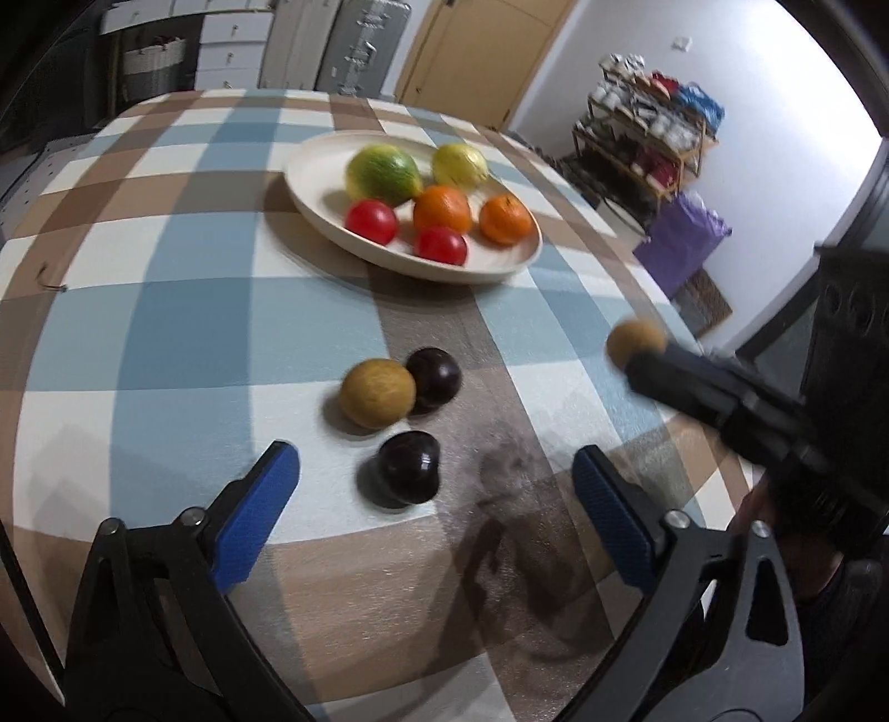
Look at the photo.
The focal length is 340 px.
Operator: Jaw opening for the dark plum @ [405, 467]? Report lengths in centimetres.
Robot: 2.2
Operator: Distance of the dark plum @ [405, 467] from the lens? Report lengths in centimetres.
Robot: 11.1
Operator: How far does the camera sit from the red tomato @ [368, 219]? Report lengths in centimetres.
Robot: 17.7
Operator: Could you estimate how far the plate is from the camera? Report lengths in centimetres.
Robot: 22.5
